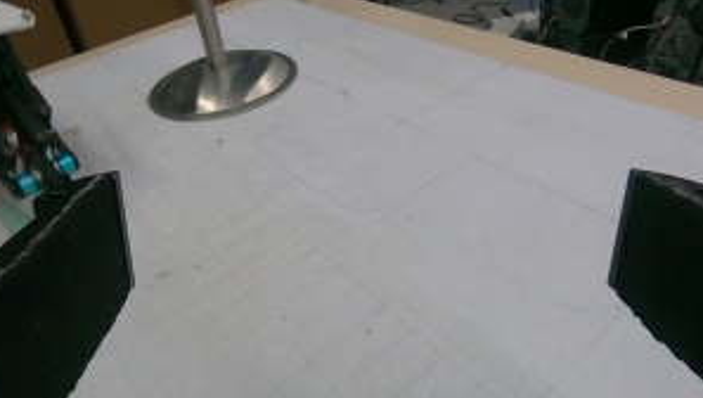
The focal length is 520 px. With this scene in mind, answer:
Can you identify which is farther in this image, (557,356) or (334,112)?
(334,112)

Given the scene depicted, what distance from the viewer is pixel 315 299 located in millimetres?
272

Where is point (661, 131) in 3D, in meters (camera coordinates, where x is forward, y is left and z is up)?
(0.358, -0.208, 0.046)

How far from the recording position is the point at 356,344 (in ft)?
0.812

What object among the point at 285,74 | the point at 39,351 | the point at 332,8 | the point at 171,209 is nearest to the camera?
the point at 39,351

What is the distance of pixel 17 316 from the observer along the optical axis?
5.9cm

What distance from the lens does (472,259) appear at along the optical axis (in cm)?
28.4

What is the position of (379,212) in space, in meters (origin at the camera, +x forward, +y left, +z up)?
(0.322, -0.017, -0.008)

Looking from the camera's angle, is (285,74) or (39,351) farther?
(285,74)

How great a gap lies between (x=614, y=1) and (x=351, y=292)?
1707 millimetres

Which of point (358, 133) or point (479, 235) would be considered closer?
point (479, 235)

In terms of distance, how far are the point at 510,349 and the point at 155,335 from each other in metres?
0.174

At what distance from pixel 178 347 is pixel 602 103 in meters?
0.340

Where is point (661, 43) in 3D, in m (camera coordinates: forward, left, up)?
(1.578, -0.925, 0.466)

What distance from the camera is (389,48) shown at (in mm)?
524

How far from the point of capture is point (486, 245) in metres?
0.292

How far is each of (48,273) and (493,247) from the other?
253 mm

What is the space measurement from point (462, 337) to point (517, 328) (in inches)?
1.00

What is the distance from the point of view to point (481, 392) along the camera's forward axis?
224mm

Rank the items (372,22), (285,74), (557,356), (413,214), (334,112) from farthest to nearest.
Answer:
(372,22) → (285,74) → (334,112) → (413,214) → (557,356)

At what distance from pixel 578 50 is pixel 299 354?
170.4 centimetres

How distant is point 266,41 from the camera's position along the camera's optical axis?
58.4cm

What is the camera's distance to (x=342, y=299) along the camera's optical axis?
27.1 cm
